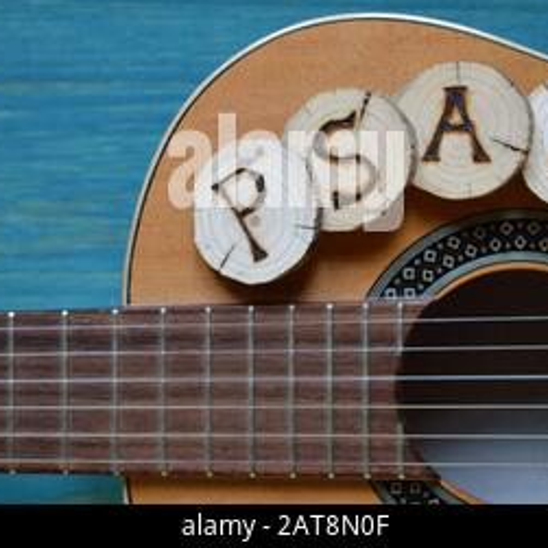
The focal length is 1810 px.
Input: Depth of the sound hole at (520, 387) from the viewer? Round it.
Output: 0.68 m
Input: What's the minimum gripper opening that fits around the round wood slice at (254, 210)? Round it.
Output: 0.04 m
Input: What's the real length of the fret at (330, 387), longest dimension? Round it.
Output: 0.06 m
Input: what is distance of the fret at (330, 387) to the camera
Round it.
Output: 0.60 m
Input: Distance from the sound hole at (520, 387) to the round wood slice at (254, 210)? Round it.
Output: 0.14 m
